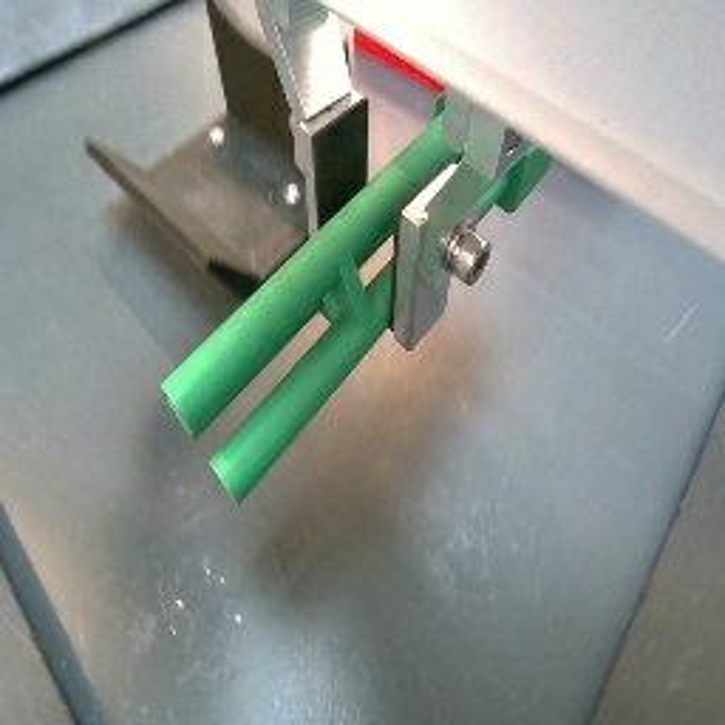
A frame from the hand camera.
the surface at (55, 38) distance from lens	0.372 m
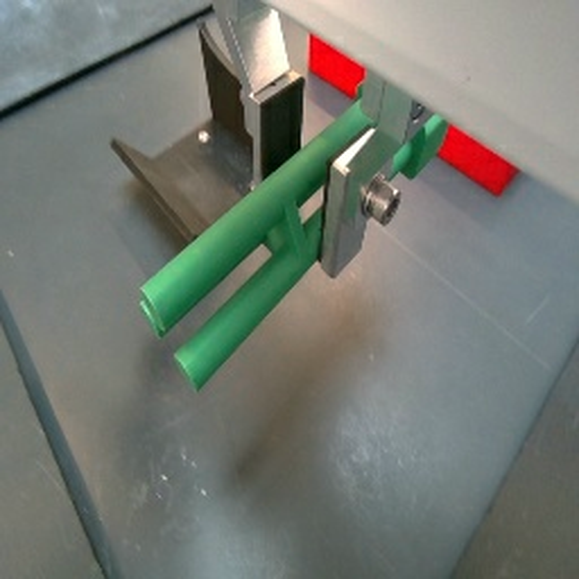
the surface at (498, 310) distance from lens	0.247 m
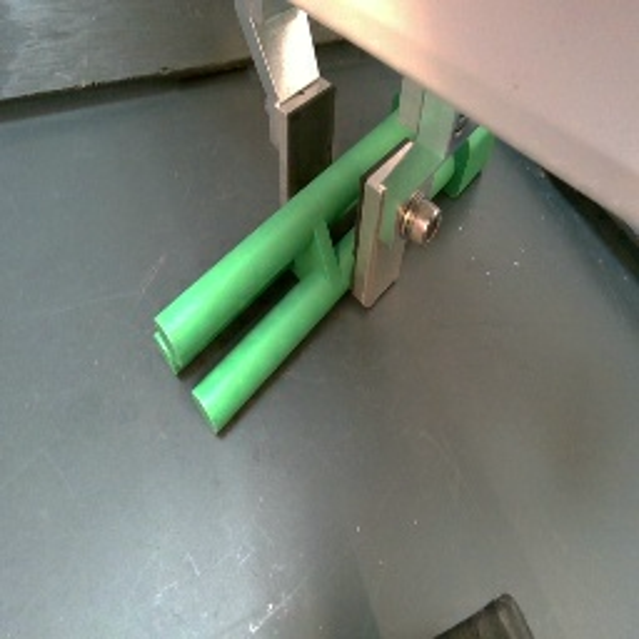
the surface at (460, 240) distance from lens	0.160 m
